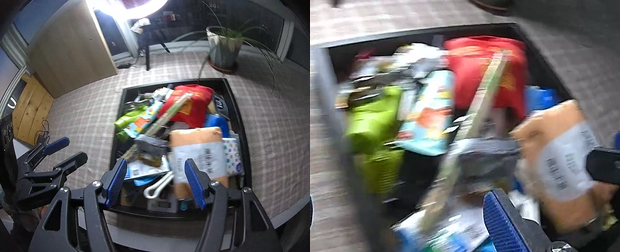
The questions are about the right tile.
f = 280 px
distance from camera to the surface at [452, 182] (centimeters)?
Approximately 24.2 cm.
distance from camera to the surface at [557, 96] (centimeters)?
Approximately 41.5 cm.
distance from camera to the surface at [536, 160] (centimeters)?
Approximately 26.5 cm.
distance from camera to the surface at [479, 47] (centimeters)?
Approximately 33.4 cm.
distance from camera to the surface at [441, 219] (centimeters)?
Approximately 22.8 cm.
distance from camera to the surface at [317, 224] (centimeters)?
Approximately 23.9 cm.
